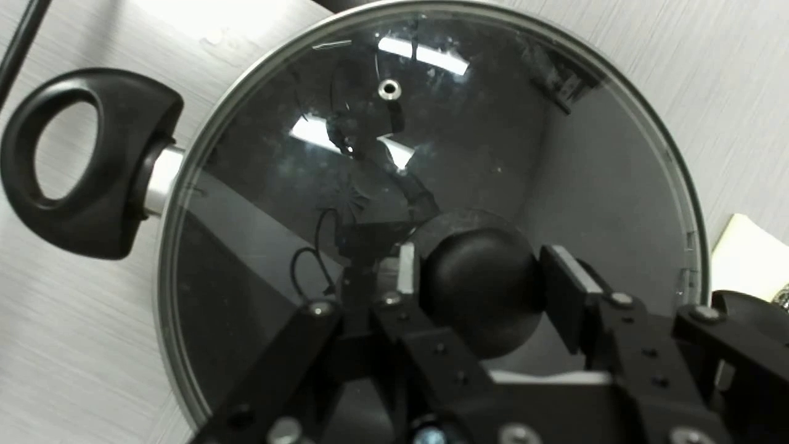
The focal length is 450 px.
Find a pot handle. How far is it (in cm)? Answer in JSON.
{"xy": [132, 166], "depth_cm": 19.9}
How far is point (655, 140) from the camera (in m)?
0.22
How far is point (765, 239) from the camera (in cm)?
33.4
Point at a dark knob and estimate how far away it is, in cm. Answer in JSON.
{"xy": [484, 290], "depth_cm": 15.7}
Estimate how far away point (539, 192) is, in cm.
22.1
